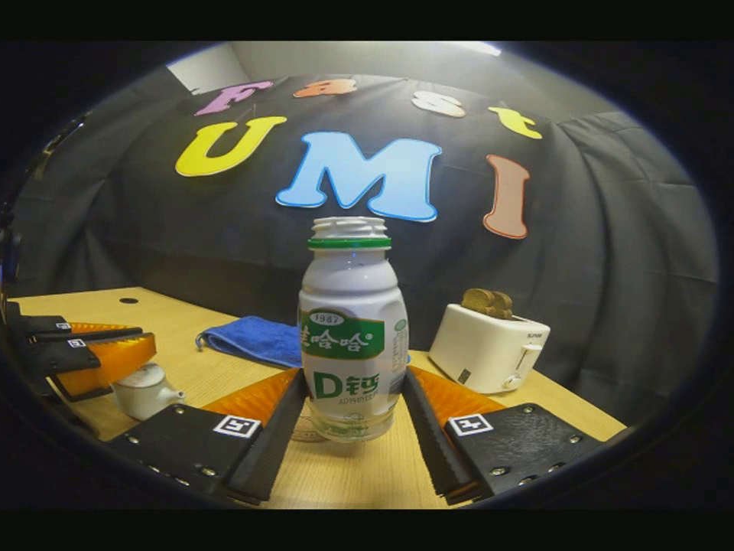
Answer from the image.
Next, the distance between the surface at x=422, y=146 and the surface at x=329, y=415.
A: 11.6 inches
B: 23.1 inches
B
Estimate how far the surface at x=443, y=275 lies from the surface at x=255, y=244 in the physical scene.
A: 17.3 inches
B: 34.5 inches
A
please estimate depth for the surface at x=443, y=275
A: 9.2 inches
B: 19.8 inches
B
